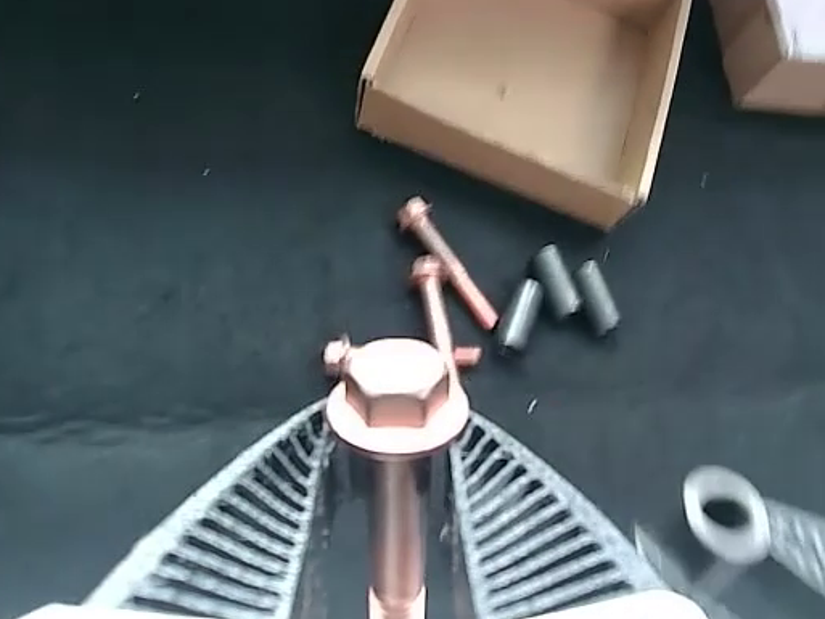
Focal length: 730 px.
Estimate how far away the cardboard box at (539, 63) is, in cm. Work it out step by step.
True size ~ 15.5 cm
Endpoints: (393, 3), (666, 115)
Apparent size = sqrt((666 - 393)**2 + (115 - 3)**2) = 295 px
Distance = focal length * true size / apparent size = 730 * 15.5 / 295 = 38.4 cm
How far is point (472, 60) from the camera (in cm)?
41.3
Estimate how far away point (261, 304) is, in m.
0.334
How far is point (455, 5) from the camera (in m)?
0.423
